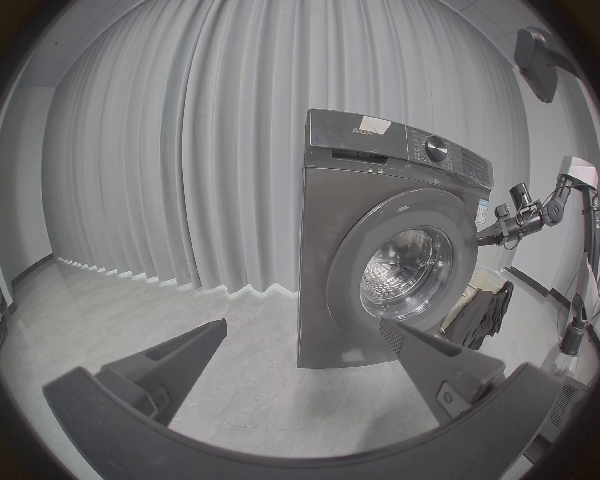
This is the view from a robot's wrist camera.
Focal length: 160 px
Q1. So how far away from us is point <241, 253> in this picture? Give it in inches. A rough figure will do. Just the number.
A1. 39

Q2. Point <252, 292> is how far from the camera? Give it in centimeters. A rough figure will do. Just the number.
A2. 103

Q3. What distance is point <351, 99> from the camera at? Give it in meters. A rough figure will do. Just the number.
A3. 0.69

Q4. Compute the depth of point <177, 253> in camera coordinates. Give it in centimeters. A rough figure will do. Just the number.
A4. 91

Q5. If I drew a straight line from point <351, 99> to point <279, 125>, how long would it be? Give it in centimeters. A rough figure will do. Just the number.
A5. 43

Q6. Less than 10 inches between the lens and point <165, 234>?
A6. No.

